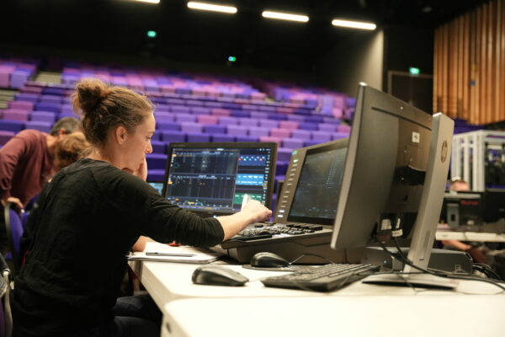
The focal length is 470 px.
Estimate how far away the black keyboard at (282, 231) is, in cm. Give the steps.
Opposite edges: (233, 236), (323, 227)
Physical span ≈ 25.5 cm
Span in the image = √((323 - 233)² + (236 - 227)²) = 90 px
Depth = focal length · physical span / span in the image = 470 · 25.5 / 90 = 133.2 cm
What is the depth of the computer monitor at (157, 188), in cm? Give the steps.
Opposite edges: (148, 183), (163, 183)
Physical span ≈ 7.3 cm
Span in the image = 163 - 148 = 15 px
Depth = focal length · physical span / span in the image = 470 · 7.3 / 15 = 228.7 cm
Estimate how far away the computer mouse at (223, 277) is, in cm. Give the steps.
Opposite edges: (191, 276), (248, 279)
Physical span ≈ 10.8 cm
Span in the image = √((248 - 191)² + (279 - 276)²) = 57 px
Depth = focal length · physical span / span in the image = 470 · 10.8 / 57 = 89.1 cm
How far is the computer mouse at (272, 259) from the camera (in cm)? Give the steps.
Opposite edges: (250, 262), (289, 262)
Physical span ≈ 9.5 cm
Span in the image = 289 - 250 = 39 px
Depth = focal length · physical span / span in the image = 470 · 9.5 / 39 = 114.5 cm
